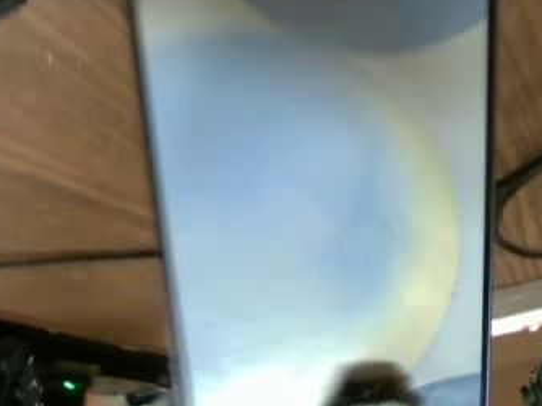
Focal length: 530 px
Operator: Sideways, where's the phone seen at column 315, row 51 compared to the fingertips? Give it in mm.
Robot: To be in line with the phone, the fingertips should slide 4 mm to the right.
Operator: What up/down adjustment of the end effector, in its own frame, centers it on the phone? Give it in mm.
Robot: The up/down move of the end effector in its own frame that lines it up with the phone is 50 mm up.
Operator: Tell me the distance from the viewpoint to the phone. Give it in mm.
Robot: The z-distance from the camera to the phone is 104 mm.
